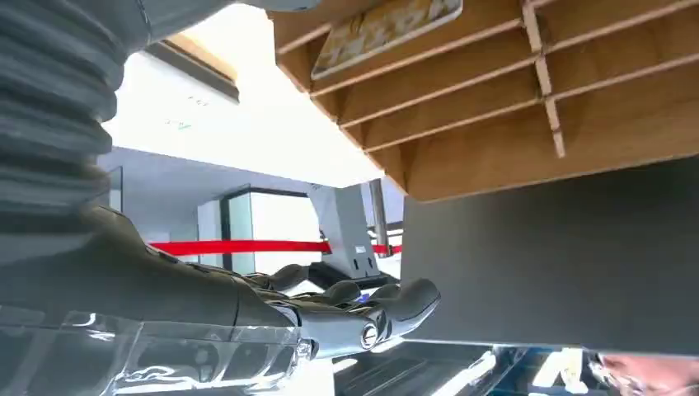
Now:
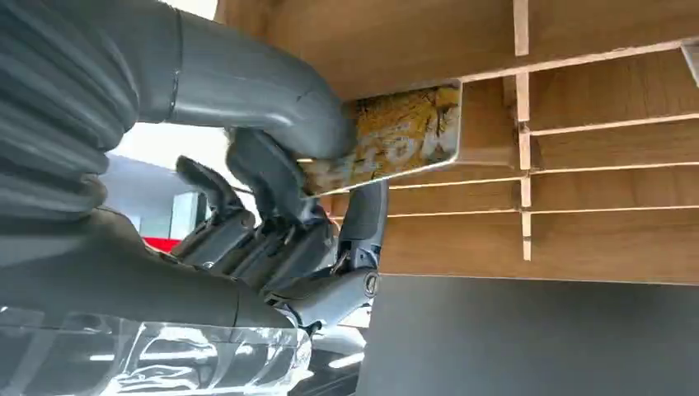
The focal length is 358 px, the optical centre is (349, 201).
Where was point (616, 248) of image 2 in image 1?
[644, 132]
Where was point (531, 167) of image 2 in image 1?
[542, 45]
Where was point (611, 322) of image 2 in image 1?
[649, 215]
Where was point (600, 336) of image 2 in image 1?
[639, 229]
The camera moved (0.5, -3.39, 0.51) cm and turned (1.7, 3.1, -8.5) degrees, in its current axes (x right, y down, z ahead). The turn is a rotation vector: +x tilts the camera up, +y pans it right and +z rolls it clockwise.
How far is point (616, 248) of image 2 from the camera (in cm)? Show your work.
In image 1: (644, 132)
Lens distortion: small
Corrected for the turn = (644, 132) rotated by (-1.7, -3.1, 8.5) degrees = (618, 186)
Disparity in y = 186 - 248 = -62 px
Pixels from centre = 186 - 201 = -15 px
Depth = (focal length * move down - pixels from centre * move ahead) / disparity = (358 * (-3.39) - (-15) * 0.51) / (-62) = (-1213.62 - (-7.65)) / (-62) = -1205.97 / (-62) = 19.5 cm
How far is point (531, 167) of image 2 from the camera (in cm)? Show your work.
In image 1: (542, 45)
Lens distortion: small
Corrected for the turn = (542, 45) rotated by (-1.7, -3.1, 8.5) degrees = (535, 89)
Disparity in y = 89 - 167 = -78 px
Pixels from centre = 89 - 201 = -112 px
Depth = (focal length * move down - pixels from centre * move ahead) / disparity = (358 * (-3.39) - (-112) * 0.51) / (-78) = (-1213.62 - (-57.12)) / (-78) = -1156.5 / (-78) = 14.8 cm
